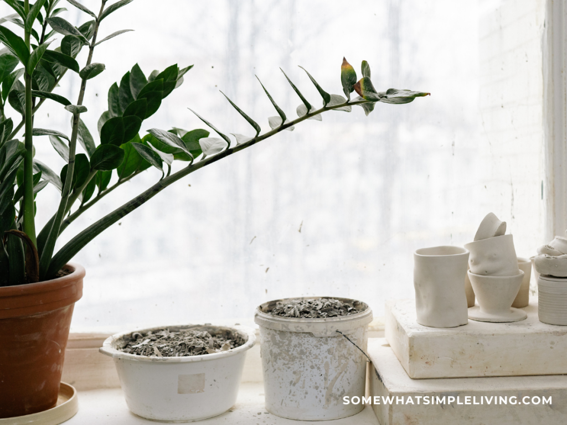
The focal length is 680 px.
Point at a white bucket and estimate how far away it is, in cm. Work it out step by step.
Pixel: (312, 362)
Edge pixels: (312, 419), (313, 297)
Apparent size = sqrt((313 - 312)^2 + (419 - 297)^2) = 122 px
Physical size ≈ 17.8 cm
Depth = focal length * physical size / apparent size = 680 * 17.8 / 122 = 99.2 cm
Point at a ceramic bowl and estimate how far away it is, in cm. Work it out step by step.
Pixel: (496, 298)
Edge pixels: (468, 276), (524, 319)
Apparent size = sqrt((524 - 468)^2 + (319 - 276)^2) = 71 px
Physical size ≈ 10.2 cm
Depth = focal length * physical size / apparent size = 680 * 10.2 / 71 = 97.7 cm
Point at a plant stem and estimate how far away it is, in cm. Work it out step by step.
Pixel: (160, 186)
Edge pixels: (47, 273), (367, 100)
Apparent size = sqrt((367 - 47)^2 + (273 - 100)^2) = 364 px
Physical size ≈ 49.3 cm
Depth = focal length * physical size / apparent size = 680 * 49.3 / 364 = 92.1 cm
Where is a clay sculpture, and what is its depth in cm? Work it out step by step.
Pixel: (494, 274)
Edge pixels: (490, 212), (498, 321)
Apparent size = sqrt((498 - 490)^2 + (321 - 212)^2) = 109 px
Physical size ≈ 15.9 cm
Depth = focal length * physical size / apparent size = 680 * 15.9 / 109 = 99.2 cm
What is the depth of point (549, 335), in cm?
94.5
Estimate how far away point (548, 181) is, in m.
1.147
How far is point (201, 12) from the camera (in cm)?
111.7
